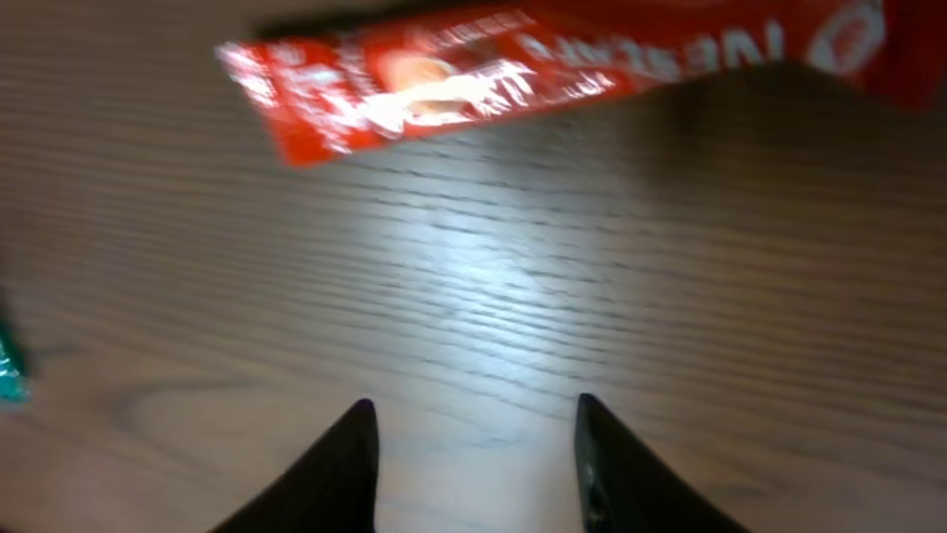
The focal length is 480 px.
Could you work out the full three-part move from my fingertips to the packet seen at (425, 74)?
Options: left by 1.0 cm, up by 6.5 cm and forward by 4.5 cm | left by 1.0 cm, down by 6.5 cm and forward by 4.5 cm
Answer: left by 1.0 cm, up by 6.5 cm and forward by 4.5 cm
